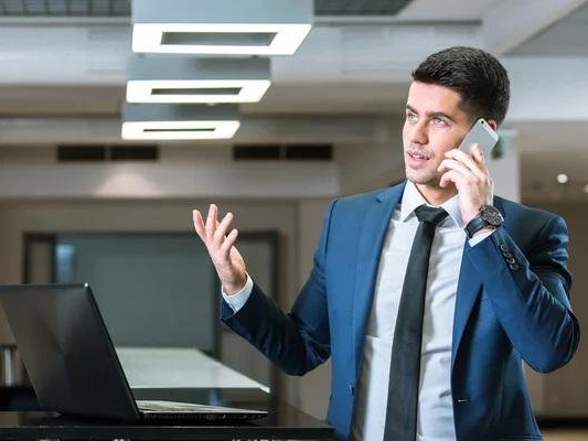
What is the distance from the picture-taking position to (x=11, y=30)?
6512 millimetres

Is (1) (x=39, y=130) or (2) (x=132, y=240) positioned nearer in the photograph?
(1) (x=39, y=130)

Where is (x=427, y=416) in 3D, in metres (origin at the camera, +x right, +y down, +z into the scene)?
(0.24, 0.35, 1.94)

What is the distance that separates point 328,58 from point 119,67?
4.16 ft

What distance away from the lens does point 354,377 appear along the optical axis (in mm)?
1977

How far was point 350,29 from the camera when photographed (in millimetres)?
6549

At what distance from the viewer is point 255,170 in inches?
493

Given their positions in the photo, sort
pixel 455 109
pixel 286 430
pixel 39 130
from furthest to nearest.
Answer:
pixel 39 130
pixel 455 109
pixel 286 430

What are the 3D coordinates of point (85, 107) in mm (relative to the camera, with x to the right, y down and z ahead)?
(-1710, -928, 8867)

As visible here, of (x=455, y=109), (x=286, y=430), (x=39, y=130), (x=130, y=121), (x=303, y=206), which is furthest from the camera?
(x=303, y=206)

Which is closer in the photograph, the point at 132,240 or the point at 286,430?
the point at 286,430

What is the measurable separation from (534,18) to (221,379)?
9.56ft

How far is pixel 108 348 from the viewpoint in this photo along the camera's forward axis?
1752mm

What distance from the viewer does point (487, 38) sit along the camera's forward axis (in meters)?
6.46

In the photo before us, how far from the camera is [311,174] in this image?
1259cm

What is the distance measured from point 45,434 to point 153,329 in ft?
37.8

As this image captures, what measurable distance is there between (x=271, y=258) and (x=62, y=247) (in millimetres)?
2518

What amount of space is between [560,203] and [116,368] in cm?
1465

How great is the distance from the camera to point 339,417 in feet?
6.58

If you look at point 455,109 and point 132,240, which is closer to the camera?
point 455,109

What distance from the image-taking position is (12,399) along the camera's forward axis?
250 inches

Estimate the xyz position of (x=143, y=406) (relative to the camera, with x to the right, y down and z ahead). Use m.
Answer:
(-0.27, 0.33, 1.92)

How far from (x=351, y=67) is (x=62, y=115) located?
371 centimetres
